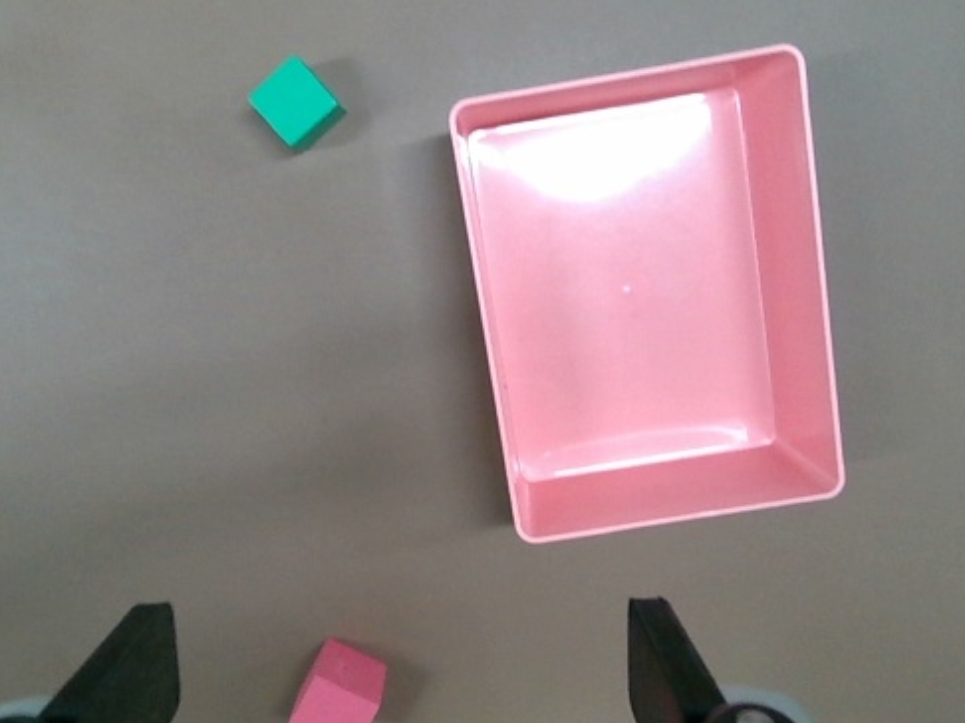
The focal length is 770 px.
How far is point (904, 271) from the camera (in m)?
0.624
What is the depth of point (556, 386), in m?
0.647
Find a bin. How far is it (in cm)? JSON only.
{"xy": [817, 269], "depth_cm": 54.1}
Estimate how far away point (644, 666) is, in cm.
13.6
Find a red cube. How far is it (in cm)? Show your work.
Position in the image: (338, 702)
Opposite edges: (303, 681), (374, 717)
Size in pixels = √((374 − 303)² + (717 − 681)²) = 80 px
Actual size ≈ 6.7 cm
Distance from the camera = focal length × actual size ÷ size in pixels = 770 × 6.7 ÷ 80 = 64.5 cm
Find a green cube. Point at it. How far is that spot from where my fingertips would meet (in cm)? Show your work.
Where the fingertips would meet: at (403, 610), depth ≈ 16.4 cm
Green cube: at (294, 106), depth ≈ 57.2 cm
Forward = object depth − fingertip depth = 57.2 − 16.4 = 40.8 cm
Right of the fingertips ≈ -10.8 cm
Down from the fingertips ≈ -22.7 cm
Distance = √(forward² + right² + down²) = √(40.8² + (-10.8)² + (-22.7)²) = 47.9 cm
